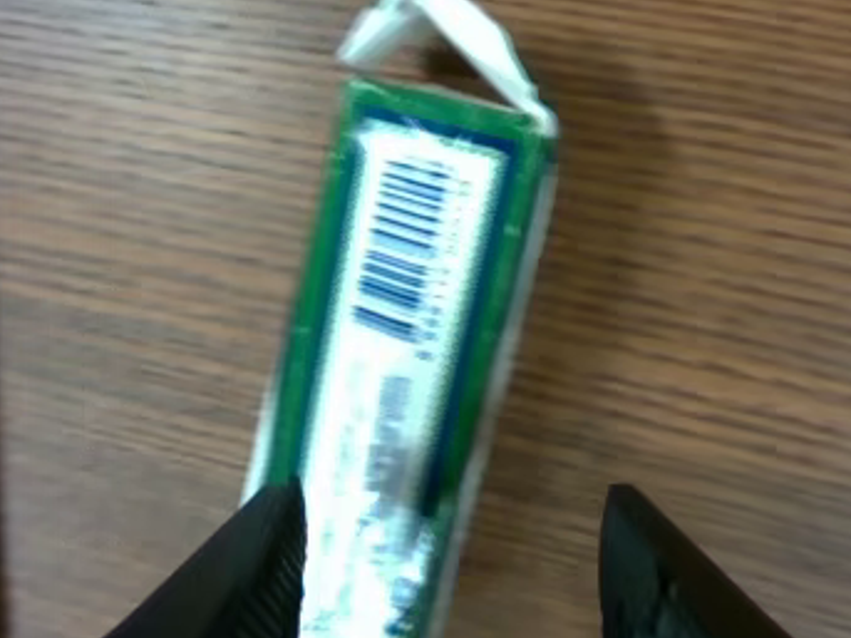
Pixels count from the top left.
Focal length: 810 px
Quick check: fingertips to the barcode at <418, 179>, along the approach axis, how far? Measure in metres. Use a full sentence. Moving straight along its axis, the tool tip reaches the level of the barcode at <418, 179> after 0.032 m.
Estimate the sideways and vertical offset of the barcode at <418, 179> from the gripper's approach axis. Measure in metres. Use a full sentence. Aligning the claw with the barcode at <418, 179> in the tool frame takes 0.005 m left and 0.031 m up.
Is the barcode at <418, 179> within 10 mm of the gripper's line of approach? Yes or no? No.
